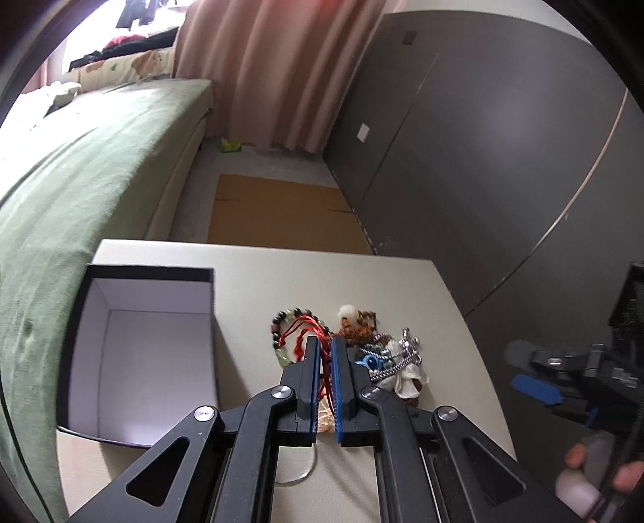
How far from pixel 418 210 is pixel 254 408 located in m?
0.861

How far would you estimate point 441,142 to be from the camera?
671mm

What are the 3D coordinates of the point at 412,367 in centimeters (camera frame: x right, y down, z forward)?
(7.4, 7.4, 18.9)

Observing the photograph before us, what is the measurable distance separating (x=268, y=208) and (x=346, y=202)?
439 mm

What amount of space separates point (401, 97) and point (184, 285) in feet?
3.666

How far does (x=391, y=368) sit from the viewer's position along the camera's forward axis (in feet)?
0.603

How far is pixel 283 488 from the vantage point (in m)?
0.123

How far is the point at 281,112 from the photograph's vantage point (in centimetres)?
118.2

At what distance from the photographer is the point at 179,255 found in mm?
214

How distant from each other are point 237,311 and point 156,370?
87 millimetres

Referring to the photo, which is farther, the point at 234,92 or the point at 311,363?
the point at 234,92

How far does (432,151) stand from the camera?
714mm

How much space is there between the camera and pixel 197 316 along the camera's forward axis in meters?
0.181

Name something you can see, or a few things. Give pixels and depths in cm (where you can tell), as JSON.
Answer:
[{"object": "red cord bracelet", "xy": [300, 334]}, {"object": "green-covered bed", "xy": [81, 161]}, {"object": "dark wall", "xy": [483, 161], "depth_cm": 53.9}, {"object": "black box", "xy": [149, 274], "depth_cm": 13.8}]

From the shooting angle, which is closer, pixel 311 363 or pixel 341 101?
pixel 311 363

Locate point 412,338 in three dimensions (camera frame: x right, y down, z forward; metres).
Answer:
(0.093, 0.063, 0.245)

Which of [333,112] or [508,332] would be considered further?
[333,112]

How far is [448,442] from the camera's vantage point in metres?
0.050
